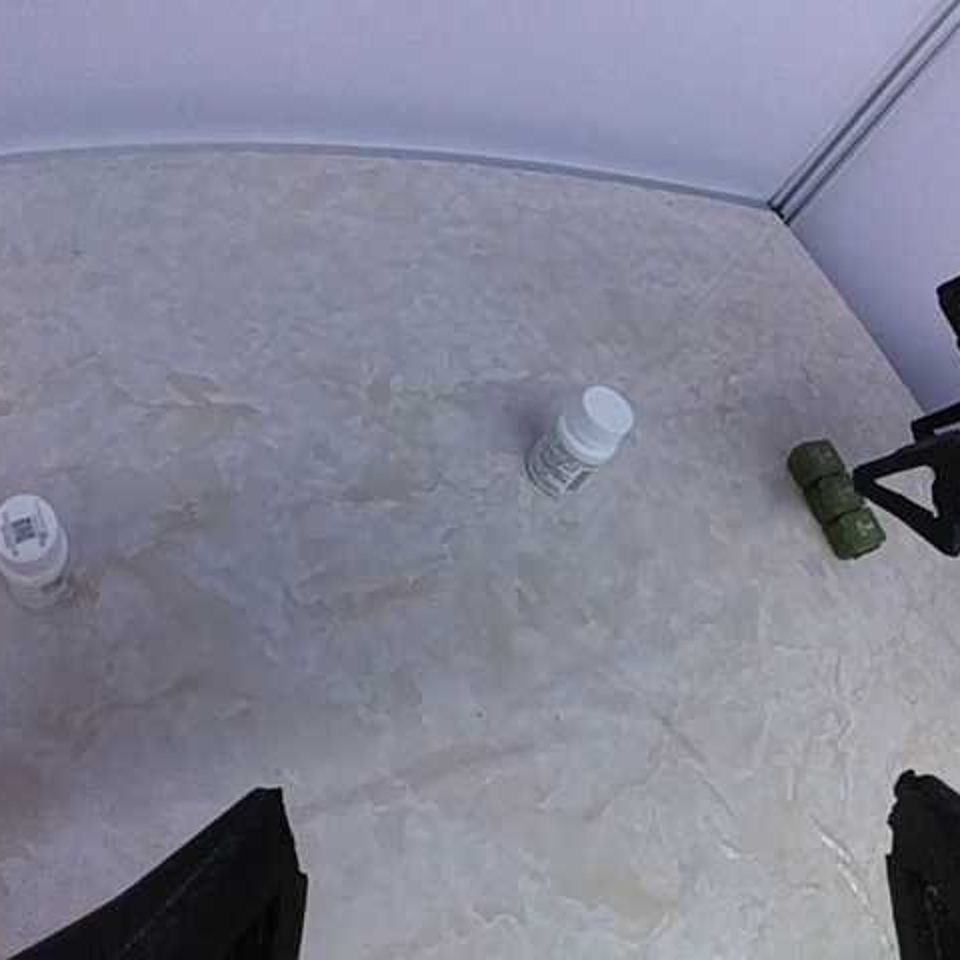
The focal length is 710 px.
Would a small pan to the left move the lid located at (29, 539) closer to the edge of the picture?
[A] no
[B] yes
[A]

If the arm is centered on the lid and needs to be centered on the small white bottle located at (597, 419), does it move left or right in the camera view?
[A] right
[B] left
[A]

